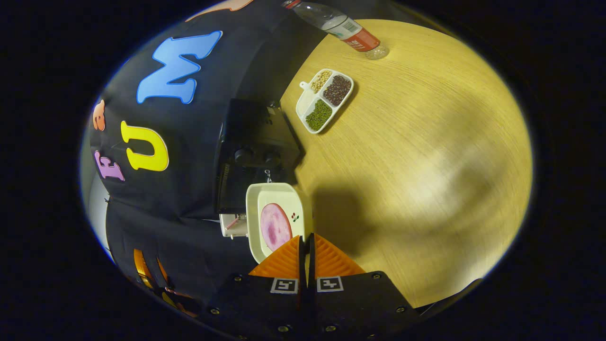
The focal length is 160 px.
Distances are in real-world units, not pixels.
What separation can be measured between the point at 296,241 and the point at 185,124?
598mm

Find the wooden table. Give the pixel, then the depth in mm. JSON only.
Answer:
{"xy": [416, 166], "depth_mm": 152}

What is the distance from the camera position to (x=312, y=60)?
0.347 meters

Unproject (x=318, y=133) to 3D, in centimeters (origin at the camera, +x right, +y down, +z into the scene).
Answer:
(3.2, -9.9, 31.6)

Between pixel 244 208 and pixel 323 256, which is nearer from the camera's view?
pixel 323 256

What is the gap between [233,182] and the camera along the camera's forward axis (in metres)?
0.332

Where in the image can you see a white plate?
[264,199]

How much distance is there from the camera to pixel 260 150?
29.6cm

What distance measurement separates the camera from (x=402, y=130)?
167mm

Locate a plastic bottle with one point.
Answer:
(345, 26)

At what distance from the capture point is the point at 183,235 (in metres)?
0.674

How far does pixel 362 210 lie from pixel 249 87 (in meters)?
0.518

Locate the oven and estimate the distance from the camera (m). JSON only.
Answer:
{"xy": [251, 142], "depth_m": 0.272}

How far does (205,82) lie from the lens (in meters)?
0.325

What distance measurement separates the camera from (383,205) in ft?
0.615

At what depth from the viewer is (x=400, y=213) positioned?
165 millimetres

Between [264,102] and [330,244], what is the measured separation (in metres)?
0.542

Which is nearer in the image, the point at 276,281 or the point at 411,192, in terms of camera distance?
the point at 276,281

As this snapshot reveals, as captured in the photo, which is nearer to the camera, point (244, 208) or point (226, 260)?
point (244, 208)

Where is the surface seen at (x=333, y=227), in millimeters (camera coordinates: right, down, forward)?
(55, 113, 264)

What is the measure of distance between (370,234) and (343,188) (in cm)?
10.0
